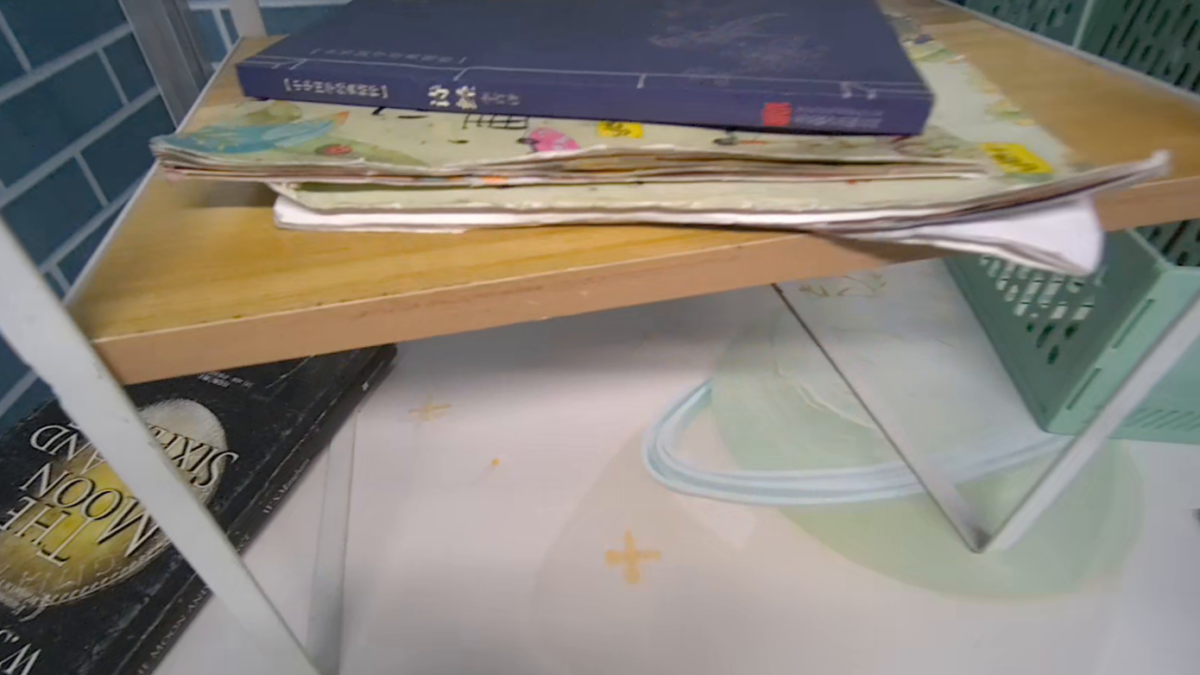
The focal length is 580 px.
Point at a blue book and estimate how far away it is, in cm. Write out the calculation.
Position in the image: (607, 36)
Edges: (330, 16), (899, 43)
Size in pixels = sqrt((899 - 330)**2 + (43 - 16)**2) = 570 px
Physical size ~ 17.2 cm
Distance = focal length * physical size / size in pixels = 580 * 17.2 / 570 = 17.5 cm
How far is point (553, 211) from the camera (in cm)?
12.9
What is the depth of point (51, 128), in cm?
36.6
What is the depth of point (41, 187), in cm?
36.1
